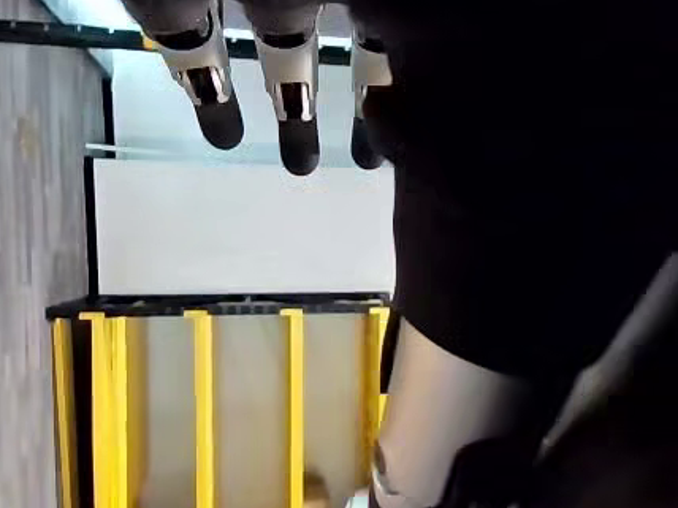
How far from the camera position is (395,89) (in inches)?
3.27

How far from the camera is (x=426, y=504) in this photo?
11.1cm

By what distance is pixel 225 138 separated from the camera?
6.58 inches

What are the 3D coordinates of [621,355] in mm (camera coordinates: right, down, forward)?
(59, 21, 96)

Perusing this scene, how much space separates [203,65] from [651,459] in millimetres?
144

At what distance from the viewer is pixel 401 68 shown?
0.076 m

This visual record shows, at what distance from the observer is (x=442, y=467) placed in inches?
4.30

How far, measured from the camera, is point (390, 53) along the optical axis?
73mm

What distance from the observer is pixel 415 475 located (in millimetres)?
113

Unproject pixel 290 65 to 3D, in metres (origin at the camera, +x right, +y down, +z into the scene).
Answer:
(-0.014, -0.057, 0.144)

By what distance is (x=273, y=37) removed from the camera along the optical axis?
133 millimetres

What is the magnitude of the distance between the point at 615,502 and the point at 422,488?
1.61 inches

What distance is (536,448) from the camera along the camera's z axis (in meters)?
0.104

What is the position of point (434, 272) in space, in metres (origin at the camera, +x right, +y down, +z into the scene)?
(0.019, 0.004, 0.093)
